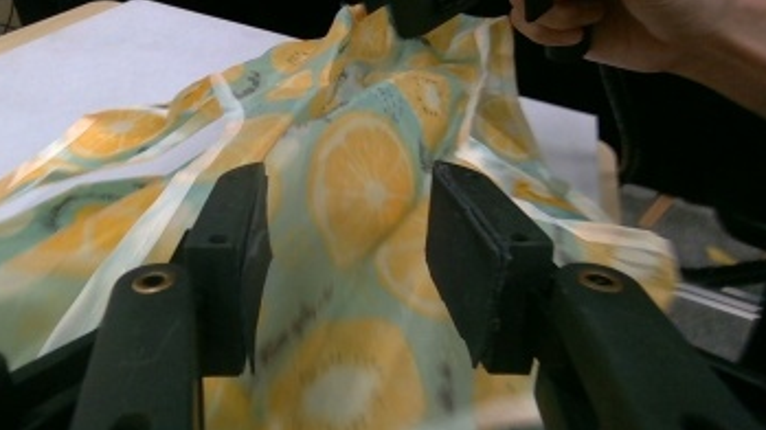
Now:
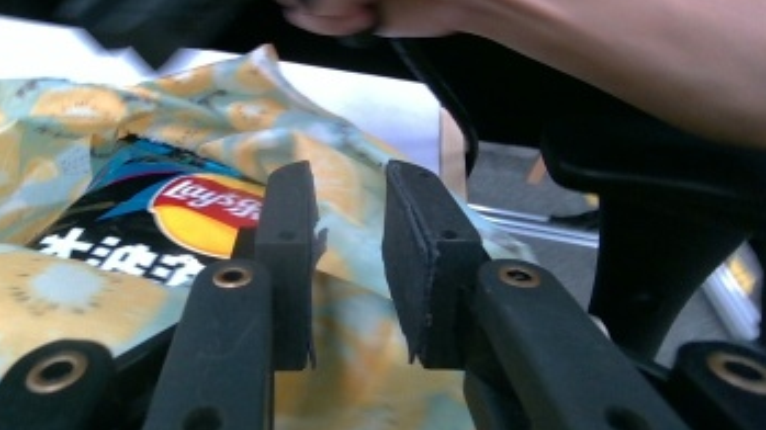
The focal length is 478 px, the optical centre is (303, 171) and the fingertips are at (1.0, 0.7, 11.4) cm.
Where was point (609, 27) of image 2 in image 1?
out of view
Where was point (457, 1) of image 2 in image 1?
[680, 44]
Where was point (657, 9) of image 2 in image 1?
out of view
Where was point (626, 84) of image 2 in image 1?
out of view
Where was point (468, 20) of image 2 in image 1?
[682, 63]
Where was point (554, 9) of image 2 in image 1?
out of view
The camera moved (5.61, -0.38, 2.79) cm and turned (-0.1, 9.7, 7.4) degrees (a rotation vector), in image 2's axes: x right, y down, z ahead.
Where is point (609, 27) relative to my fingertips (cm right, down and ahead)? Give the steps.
Same point in image 1: out of view, so can't triangulate
Depth ≈ 25.0 cm
Right of the camera ≈ 16.2 cm
Down from the camera ≈ -7.6 cm
Offset = (right, down, depth) − fingertips = (16.2, -7.6, 25.0) − (1.0, 0.7, 11.4) = (15.2, -8.3, 13.6) cm
Between the fingers? no
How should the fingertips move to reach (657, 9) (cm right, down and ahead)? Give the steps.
Same point in image 1: out of view, so can't triangulate
Depth ≈ 25.0 cm
Right of the camera ≈ 18.7 cm
Down from the camera ≈ -8.6 cm
Offset = (right, down, depth) − fingertips = (18.7, -8.6, 25.0) − (1.0, 0.7, 11.4) = (17.7, -9.3, 13.6) cm
Between the fingers? no
